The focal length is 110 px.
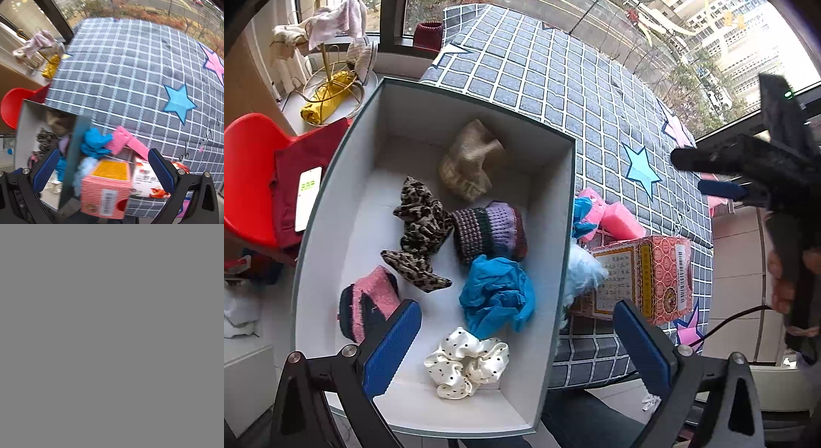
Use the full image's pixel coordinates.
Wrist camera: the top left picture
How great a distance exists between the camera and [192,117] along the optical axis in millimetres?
262

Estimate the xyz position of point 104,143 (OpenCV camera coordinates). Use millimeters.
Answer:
(-17, 72, 234)

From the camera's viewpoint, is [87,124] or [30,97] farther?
[30,97]

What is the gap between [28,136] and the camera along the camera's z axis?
273mm

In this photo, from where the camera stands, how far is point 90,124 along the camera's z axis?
0.287 metres

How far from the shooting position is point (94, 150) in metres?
0.237

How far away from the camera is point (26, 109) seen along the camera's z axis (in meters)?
0.247

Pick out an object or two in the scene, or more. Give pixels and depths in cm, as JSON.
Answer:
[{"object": "blue cloth", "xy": [96, 144], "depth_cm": 23.1}]

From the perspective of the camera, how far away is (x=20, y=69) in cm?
84.8

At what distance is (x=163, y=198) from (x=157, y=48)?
50.4 centimetres

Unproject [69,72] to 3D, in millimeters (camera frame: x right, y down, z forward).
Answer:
(-145, -138, 332)

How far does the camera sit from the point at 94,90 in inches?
12.22

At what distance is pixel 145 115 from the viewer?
0.926 ft

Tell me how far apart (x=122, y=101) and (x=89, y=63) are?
172 millimetres

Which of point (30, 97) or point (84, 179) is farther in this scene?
point (30, 97)

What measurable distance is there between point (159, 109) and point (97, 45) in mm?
308

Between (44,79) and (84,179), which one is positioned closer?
(84,179)

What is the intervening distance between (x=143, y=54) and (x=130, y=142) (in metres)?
0.280
